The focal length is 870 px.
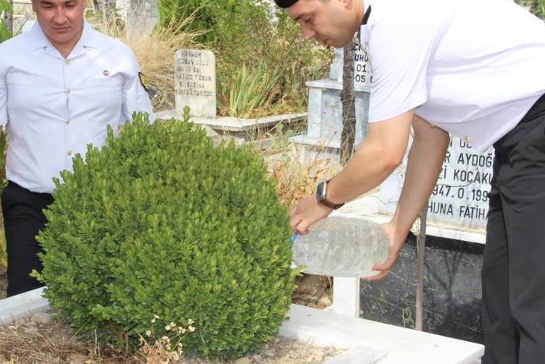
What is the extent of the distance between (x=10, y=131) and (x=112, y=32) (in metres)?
11.0

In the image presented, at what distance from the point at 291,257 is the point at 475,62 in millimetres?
818

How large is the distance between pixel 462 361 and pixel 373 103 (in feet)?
2.85

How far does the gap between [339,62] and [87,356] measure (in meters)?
6.62

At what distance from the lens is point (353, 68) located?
816cm

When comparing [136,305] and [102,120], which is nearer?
[136,305]

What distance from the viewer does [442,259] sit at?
450cm

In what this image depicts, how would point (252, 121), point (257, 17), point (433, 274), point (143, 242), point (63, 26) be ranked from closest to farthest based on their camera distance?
point (143, 242), point (63, 26), point (433, 274), point (252, 121), point (257, 17)

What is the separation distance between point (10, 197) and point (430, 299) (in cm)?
216

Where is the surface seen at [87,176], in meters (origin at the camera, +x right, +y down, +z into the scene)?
(-0.60, -0.02, 2.79)

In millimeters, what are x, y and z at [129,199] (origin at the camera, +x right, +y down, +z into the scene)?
(-441, 54, 2668)

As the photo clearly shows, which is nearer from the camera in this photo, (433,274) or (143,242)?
(143,242)

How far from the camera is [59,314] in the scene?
3.00 meters

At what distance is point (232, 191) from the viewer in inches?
107

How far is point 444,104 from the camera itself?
269 cm

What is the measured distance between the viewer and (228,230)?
101 inches

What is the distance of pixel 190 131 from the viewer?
2.96m

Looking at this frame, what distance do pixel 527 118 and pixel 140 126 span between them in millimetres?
1242

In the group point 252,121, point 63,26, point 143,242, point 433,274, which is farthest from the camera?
point 252,121

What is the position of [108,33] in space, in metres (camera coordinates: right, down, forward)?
(-2.72, -2.47, 14.33)

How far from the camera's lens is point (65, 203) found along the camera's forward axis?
2743 mm

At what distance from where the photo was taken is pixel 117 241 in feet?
8.77

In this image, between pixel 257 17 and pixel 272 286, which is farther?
pixel 257 17
